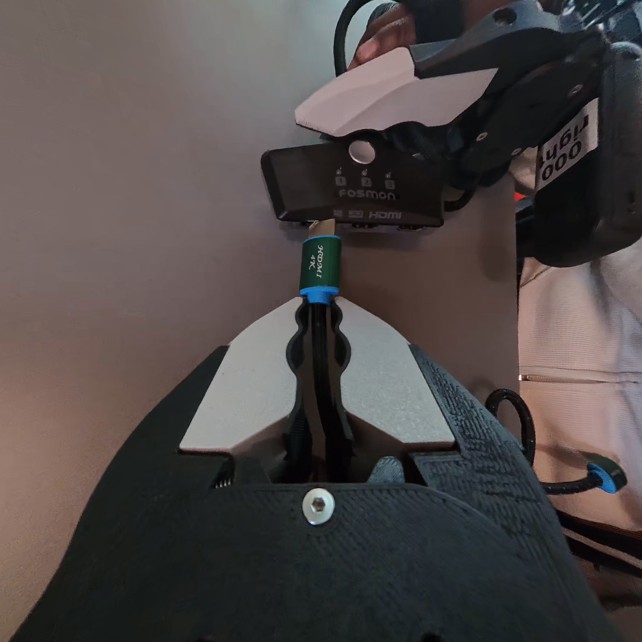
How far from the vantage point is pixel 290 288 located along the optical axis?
15.1 cm

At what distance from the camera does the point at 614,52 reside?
13.2 centimetres

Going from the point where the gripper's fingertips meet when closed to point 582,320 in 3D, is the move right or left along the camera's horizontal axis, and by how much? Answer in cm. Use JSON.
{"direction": "right", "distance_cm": 22.8}

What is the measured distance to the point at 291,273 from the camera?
0.504 feet

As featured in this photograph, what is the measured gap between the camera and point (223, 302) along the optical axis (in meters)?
0.134

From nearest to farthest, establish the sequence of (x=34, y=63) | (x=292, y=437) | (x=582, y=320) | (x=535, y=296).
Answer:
(x=292, y=437) → (x=34, y=63) → (x=582, y=320) → (x=535, y=296)

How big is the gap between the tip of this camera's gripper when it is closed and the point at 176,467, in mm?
99

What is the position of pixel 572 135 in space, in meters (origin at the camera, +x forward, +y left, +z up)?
(0.148, -0.138, 0.102)

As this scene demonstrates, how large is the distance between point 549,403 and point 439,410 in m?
0.231

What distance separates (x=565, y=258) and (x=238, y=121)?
0.657ft

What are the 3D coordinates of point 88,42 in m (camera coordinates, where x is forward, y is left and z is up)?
(0.133, 0.115, 0.137)

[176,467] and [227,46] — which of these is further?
[227,46]

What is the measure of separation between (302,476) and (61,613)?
10.1cm

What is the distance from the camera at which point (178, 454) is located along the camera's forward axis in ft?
0.203

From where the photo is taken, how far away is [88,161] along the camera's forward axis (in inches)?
4.80

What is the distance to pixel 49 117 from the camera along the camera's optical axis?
0.119 metres

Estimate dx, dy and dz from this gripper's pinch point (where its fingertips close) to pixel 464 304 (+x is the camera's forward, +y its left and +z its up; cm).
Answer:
(6.8, -11.4, 0.4)

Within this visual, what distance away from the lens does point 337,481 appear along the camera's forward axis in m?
0.138

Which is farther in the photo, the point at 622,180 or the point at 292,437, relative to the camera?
the point at 622,180

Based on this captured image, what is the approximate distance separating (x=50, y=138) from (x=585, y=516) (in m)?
0.465

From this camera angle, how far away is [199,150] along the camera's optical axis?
14.6cm

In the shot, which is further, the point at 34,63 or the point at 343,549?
the point at 34,63

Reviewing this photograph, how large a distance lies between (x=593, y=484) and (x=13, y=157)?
35.9cm

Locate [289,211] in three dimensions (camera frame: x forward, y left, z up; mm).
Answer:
(126, 15, 51)

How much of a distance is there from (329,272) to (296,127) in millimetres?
122

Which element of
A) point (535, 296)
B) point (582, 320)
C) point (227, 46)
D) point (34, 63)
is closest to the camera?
point (34, 63)

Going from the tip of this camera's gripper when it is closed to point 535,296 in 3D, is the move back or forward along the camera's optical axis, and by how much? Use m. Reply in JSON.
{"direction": "forward", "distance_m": 0.116}
